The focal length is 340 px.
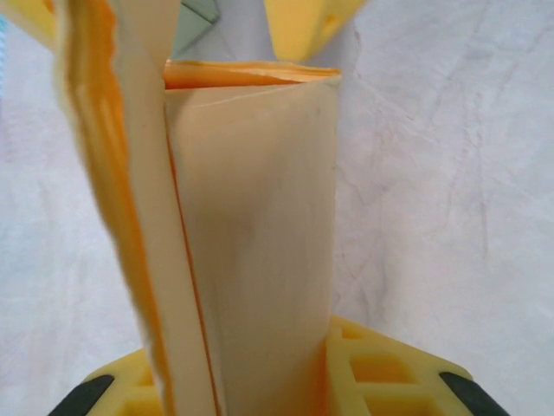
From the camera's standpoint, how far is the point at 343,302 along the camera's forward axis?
0.644ft

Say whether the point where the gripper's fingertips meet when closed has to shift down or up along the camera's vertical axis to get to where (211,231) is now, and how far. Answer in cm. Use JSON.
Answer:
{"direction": "up", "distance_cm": 3.1}

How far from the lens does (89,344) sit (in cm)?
32.6

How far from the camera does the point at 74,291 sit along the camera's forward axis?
1.115 ft

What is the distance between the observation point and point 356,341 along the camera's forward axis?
75mm

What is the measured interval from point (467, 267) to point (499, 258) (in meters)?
0.01

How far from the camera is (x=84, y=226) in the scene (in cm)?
33.1

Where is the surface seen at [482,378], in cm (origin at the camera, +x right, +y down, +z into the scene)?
(10.0, 8.1, 16.0)

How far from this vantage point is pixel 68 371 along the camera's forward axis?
0.34 metres

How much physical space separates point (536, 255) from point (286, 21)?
0.15 m

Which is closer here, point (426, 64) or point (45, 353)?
point (426, 64)

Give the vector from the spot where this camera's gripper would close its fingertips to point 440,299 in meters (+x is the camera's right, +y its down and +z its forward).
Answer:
(0.084, 0.010, 0.077)

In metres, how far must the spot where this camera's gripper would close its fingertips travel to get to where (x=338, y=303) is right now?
0.11

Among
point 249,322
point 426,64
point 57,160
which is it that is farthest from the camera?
point 57,160

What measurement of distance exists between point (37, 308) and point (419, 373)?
43.7 cm

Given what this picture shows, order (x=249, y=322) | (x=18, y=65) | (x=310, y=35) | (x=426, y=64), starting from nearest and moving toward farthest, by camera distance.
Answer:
(x=249, y=322)
(x=310, y=35)
(x=426, y=64)
(x=18, y=65)

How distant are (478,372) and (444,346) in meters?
0.02

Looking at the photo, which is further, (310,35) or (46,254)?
(46,254)

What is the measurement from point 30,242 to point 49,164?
9.6cm

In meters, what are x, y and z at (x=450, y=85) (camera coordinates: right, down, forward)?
(0.089, -0.062, 0.168)

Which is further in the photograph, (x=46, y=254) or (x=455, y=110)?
(x=46, y=254)

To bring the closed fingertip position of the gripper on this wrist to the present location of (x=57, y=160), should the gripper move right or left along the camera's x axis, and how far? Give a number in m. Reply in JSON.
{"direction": "left", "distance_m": 0.229}

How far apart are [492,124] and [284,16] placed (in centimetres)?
11.3

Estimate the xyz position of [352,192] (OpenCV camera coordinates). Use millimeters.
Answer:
(46, -9, 194)

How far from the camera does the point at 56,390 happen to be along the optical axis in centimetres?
35.6

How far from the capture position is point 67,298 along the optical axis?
347 millimetres

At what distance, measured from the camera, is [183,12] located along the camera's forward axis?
227mm
